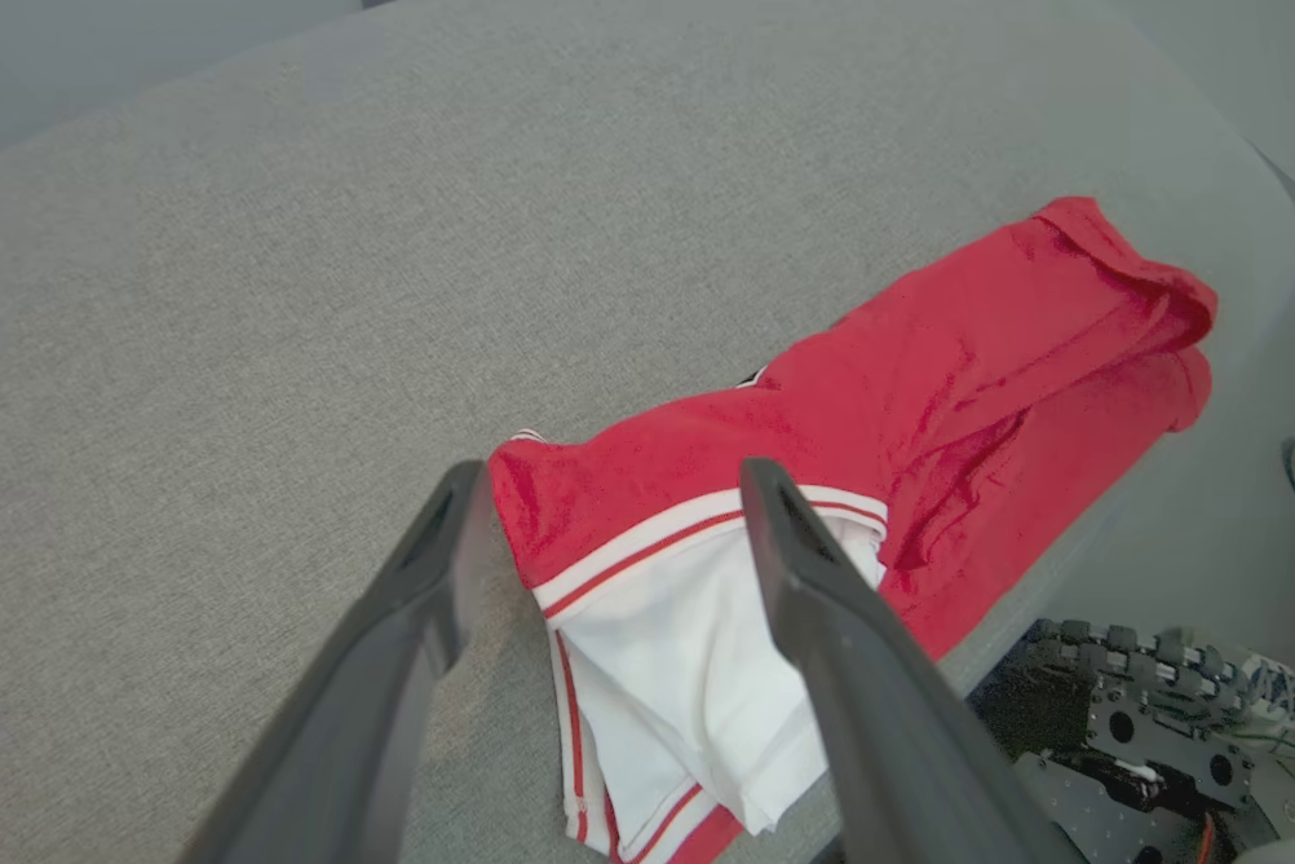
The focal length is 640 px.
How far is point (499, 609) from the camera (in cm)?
25.5
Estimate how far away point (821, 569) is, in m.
0.08
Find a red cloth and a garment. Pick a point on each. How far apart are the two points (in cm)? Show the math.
Red cloth: at (991, 388), depth ≈ 31.2 cm
Garment: at (951, 418), depth ≈ 30.3 cm
Gap in the image plane ≈ 2.9 cm
Depth gap = 31.2 - 30.3 = 0.9 cm
Straight-line distance = sqrt(gap in the image plane^2 + depth gap^2) = sqrt(2.9^2 + 0.9^2) = 3.0 cm
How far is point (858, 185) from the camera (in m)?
0.36
